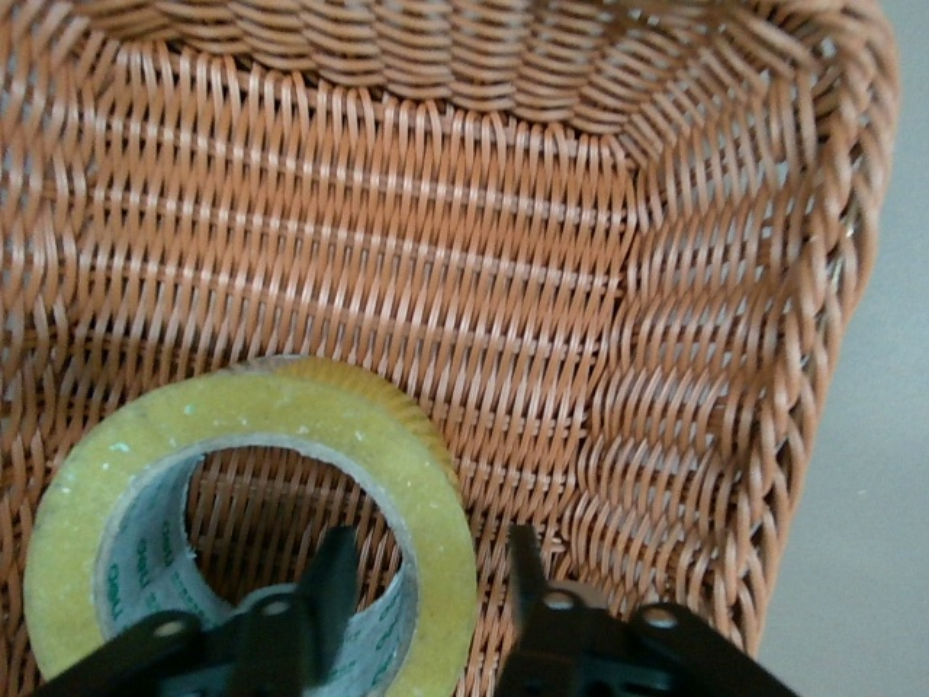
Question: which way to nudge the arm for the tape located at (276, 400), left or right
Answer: left

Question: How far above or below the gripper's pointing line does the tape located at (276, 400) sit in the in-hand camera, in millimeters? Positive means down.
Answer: -51

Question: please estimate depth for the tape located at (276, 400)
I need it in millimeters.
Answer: 134

